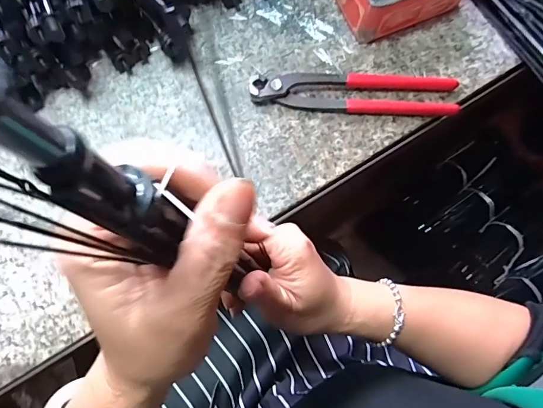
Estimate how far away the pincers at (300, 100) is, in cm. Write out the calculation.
Opposite edges: (250, 96), (458, 104)
True size ≈ 20.0 cm
Size in pixels = √((458 − 250)² + (104 − 96)²) = 208 px
Focal length ≈ 390 px
Distance from the camera = focal length × true size ÷ size in pixels = 390 × 20.0 ÷ 208 = 37.5 cm
